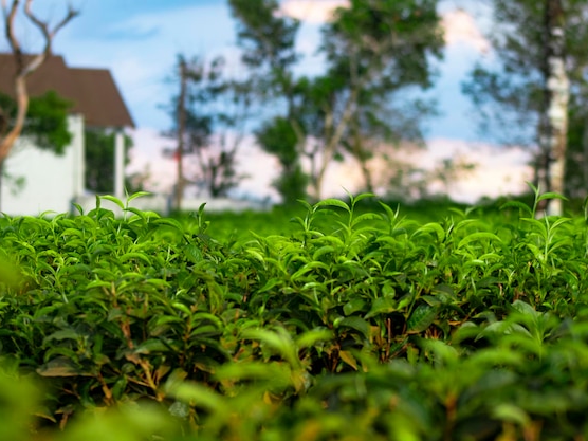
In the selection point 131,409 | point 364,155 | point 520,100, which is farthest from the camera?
point 364,155

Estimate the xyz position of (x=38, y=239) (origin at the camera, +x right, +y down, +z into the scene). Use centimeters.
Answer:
(-112, 8, 351)

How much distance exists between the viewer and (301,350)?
2.46 m

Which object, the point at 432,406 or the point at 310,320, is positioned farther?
the point at 310,320

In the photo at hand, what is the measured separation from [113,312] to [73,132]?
37.2m

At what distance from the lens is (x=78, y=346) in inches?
94.5

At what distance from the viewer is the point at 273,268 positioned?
2742 millimetres

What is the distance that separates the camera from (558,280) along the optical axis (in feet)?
9.81

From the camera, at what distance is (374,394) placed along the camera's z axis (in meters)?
1.56

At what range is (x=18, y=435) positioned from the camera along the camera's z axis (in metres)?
1.38

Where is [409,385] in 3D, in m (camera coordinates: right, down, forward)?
(0.24, 0.35, 1.66)

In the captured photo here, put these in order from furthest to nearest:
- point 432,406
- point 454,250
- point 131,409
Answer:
point 454,250 > point 131,409 > point 432,406

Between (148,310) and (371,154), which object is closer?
(148,310)

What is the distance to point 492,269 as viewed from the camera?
2.88 m

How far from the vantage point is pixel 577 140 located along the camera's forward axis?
37.8 metres

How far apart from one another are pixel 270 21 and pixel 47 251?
1681 inches

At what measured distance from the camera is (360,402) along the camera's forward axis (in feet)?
5.40

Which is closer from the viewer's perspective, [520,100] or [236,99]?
[520,100]

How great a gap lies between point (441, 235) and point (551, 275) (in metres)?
0.43

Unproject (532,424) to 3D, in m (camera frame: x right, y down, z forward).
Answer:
(0.46, 0.39, 1.51)

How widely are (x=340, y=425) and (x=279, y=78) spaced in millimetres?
41900

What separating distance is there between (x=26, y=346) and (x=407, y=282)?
1.34 m

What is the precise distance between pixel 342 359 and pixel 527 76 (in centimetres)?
2832
